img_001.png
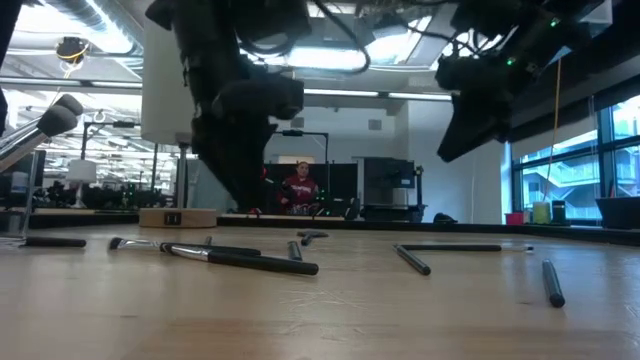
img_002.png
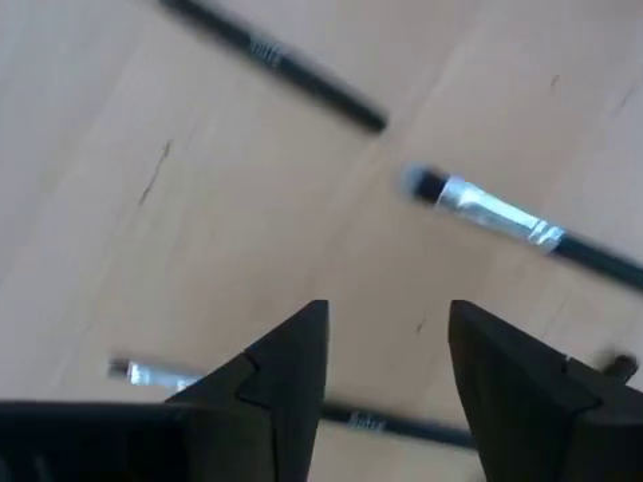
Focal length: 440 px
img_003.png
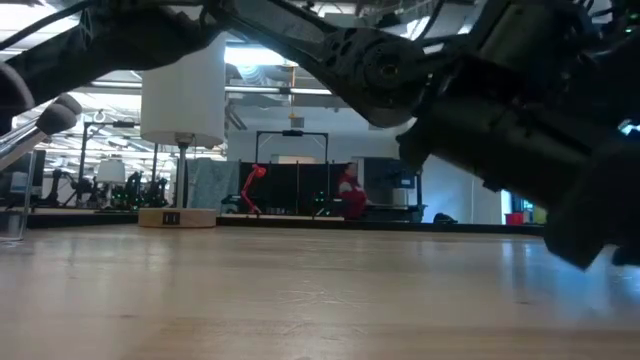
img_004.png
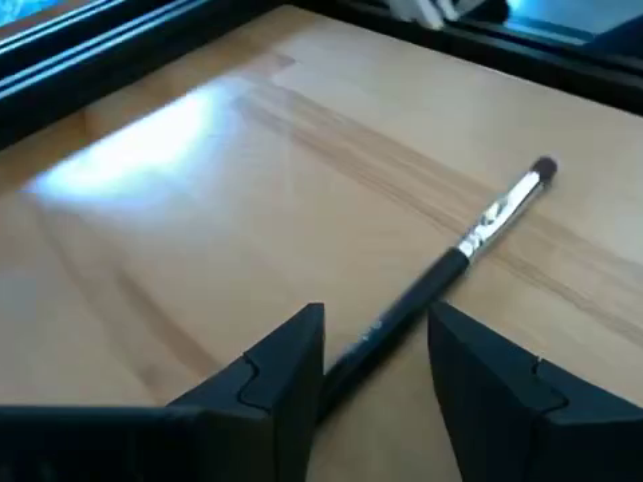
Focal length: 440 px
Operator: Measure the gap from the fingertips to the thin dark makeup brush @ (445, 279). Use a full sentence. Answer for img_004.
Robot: The separation between the fingertips and the thin dark makeup brush @ (445, 279) measures 2.7 centimetres.
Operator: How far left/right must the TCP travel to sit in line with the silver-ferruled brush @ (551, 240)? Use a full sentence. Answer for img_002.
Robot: Relative to the jaws, the side-to-side position of the silver-ferruled brush @ (551, 240) is 6.0 centimetres right.
